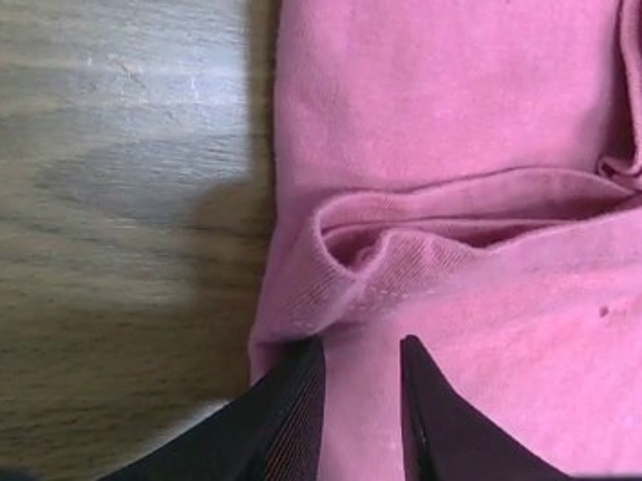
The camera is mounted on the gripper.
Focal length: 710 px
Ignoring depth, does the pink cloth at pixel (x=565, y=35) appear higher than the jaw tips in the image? yes
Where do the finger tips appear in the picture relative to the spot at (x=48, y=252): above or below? below
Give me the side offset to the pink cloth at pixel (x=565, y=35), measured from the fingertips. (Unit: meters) right 0.051 m
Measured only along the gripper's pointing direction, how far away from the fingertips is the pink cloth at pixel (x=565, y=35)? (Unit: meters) 0.074 m
